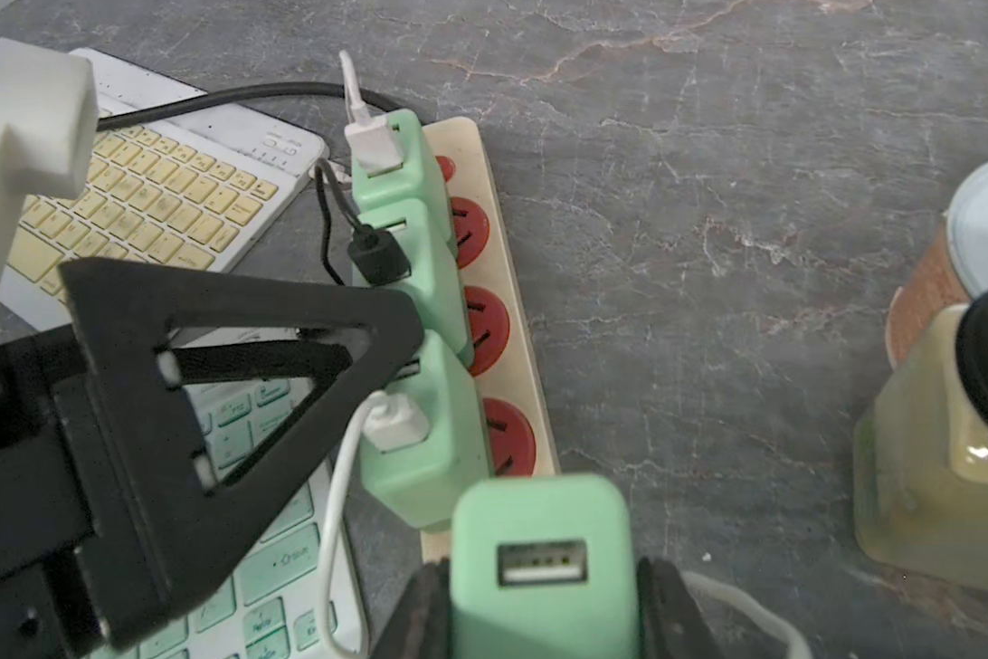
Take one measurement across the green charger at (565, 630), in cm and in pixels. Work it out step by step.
Physical span ≈ 2.5 cm
Endpoints: (450, 638), (639, 626)
Span in the image = √((639 - 450)² + (638 - 626)²) = 189 px
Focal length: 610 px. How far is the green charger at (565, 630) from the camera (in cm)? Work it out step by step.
Depth = focal length × physical span / span in the image = 610 × 2.5 / 189 = 8.1 cm
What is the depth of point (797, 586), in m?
0.19
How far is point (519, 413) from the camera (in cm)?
20.6
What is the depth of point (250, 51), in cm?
40.4
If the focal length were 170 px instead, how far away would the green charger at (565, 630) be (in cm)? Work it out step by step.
Depth = focal length × physical span / span in the image = 170 × 2.5 / 189 = 2.2 cm
